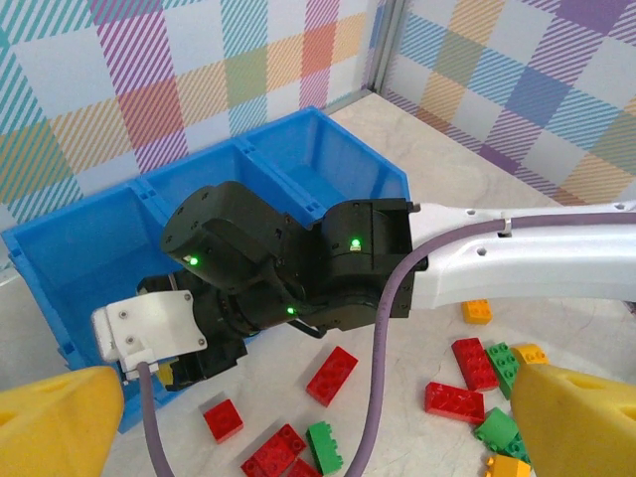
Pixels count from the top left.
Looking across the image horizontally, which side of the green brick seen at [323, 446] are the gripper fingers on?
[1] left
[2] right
[1] left
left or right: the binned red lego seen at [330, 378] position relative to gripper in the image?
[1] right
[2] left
[1] right
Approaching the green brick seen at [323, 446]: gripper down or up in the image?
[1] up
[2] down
[2] down
